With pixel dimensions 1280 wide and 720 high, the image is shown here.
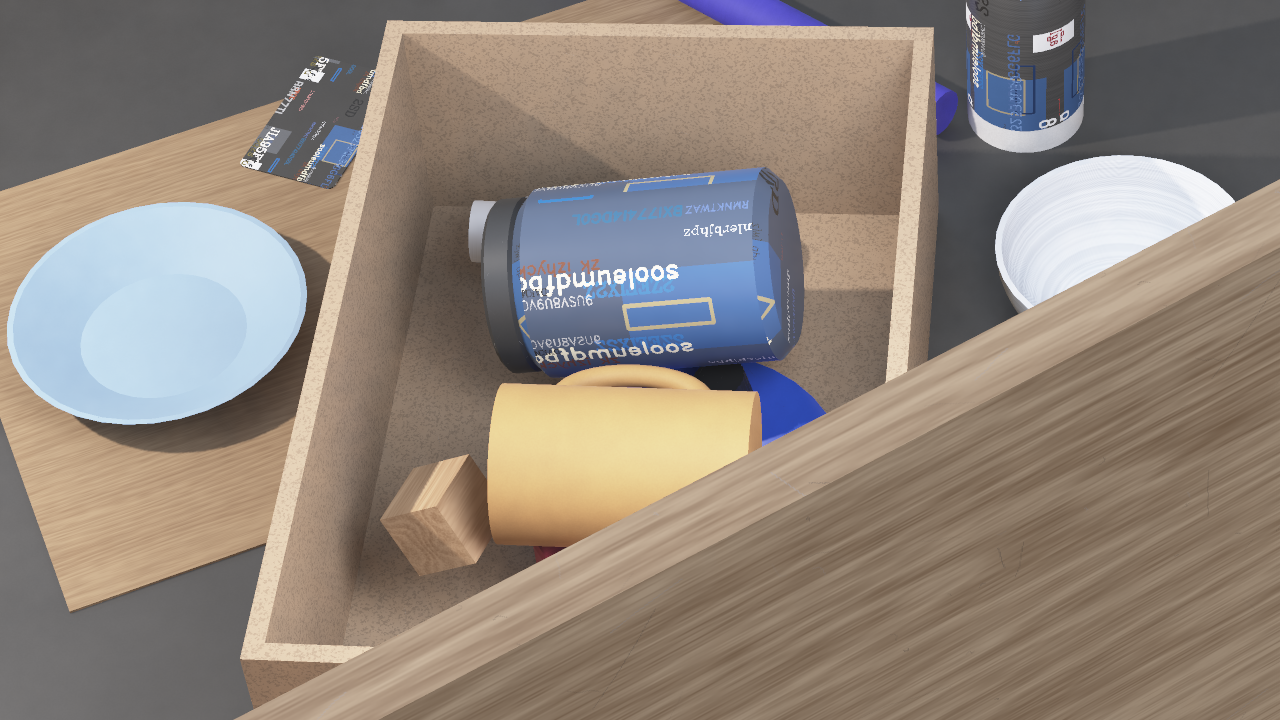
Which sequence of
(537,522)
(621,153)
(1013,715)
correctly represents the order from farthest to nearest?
(621,153) → (537,522) → (1013,715)

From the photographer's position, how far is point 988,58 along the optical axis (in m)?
1.69

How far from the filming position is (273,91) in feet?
5.91

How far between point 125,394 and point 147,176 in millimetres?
152

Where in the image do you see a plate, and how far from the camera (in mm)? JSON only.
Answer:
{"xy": [156, 313], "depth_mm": 1693}

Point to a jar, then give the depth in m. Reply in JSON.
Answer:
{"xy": [644, 273], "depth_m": 1.540}

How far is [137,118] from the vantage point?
1796 mm

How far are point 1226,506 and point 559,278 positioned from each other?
2.003 feet

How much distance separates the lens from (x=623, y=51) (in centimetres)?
163.5

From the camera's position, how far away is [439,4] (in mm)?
1835

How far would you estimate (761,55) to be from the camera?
1627 mm

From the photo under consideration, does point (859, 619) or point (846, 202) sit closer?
point (859, 619)

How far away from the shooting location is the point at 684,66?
1.64 meters

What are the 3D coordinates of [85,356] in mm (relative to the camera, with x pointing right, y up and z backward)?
(-269, 2, -1678)

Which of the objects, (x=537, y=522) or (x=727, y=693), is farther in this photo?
(x=537, y=522)

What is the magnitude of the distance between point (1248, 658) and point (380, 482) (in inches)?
25.36

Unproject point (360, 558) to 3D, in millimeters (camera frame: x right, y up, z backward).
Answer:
(-128, -91, -1580)

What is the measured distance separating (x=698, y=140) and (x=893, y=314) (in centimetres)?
21.5

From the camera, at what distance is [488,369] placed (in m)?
1.65
